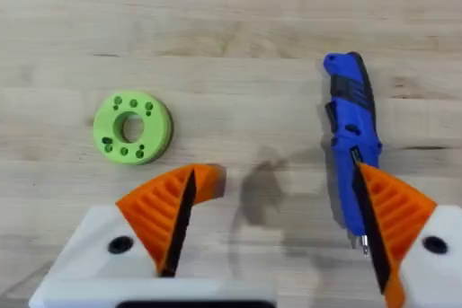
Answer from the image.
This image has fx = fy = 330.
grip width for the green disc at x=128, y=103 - 9 cm
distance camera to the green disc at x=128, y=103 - 39 cm
